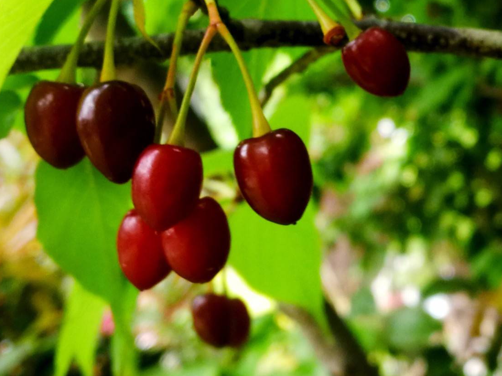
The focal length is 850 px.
Distance from camera to the cherry stem at pixel <235, 49>: does it exceed 6.6 inches? (Y/N)
Answer:
N
Taking 3 inches as the threshold, is the cherry pair at pixel <90, 124> beyond it from the camera? (Y/N)
Answer:
Y
What distance is the dark red cherry at pixel <115, 127> from the camera at? No need to be exact.
Answer:
4 inches
How far does pixel <70, 151> lie from the point of view of this shot? No need to be exact.
Answer:
5 inches
